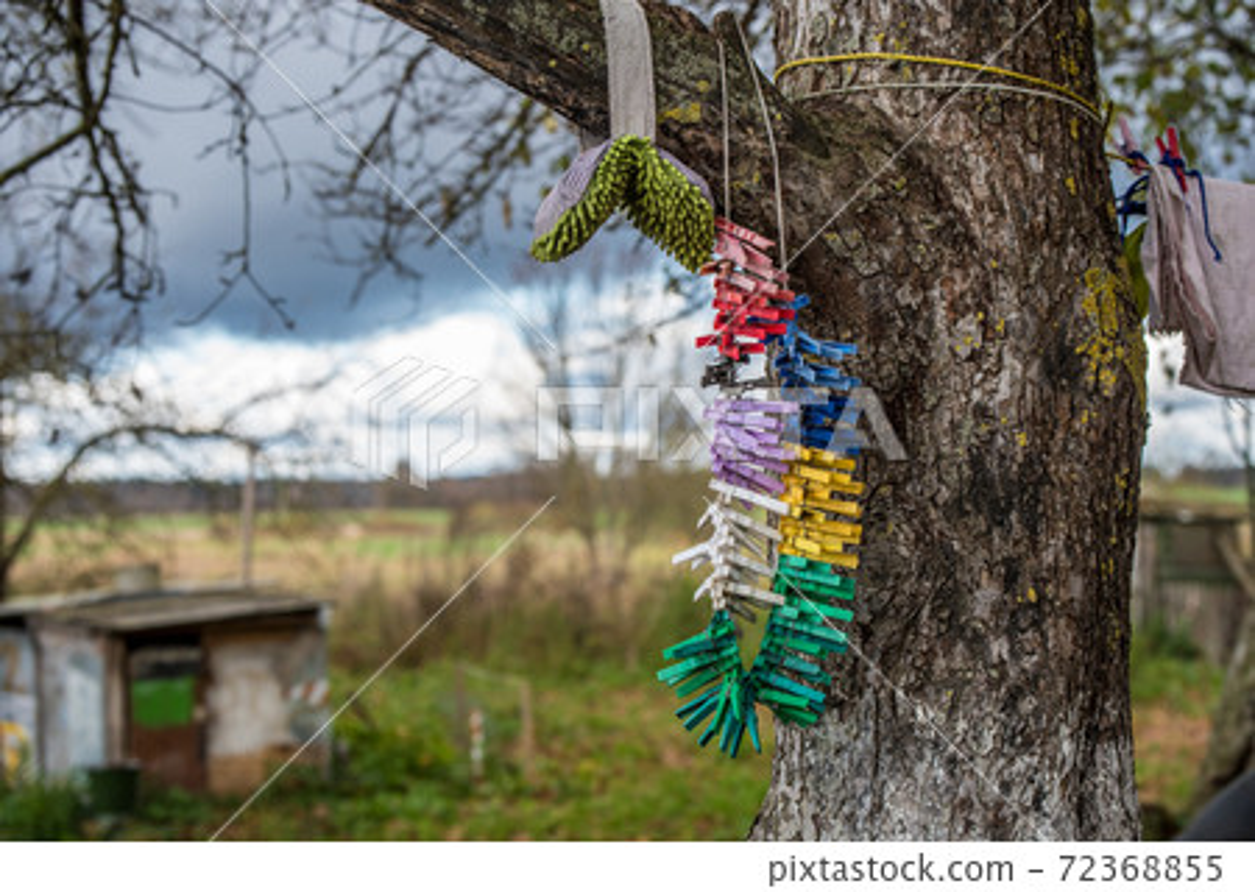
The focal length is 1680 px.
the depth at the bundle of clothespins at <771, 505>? About 1.42 meters from the camera.
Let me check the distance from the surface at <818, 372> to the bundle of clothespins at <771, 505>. Looks like 0.12 meters.
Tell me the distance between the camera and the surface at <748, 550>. That's 1.45 meters.
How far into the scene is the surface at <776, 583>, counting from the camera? 1.45 meters or so.
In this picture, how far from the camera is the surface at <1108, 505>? 1.59 meters or so.
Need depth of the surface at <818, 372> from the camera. Looks like 1.44 meters.
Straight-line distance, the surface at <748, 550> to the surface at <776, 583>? I'd say 0.04 meters.
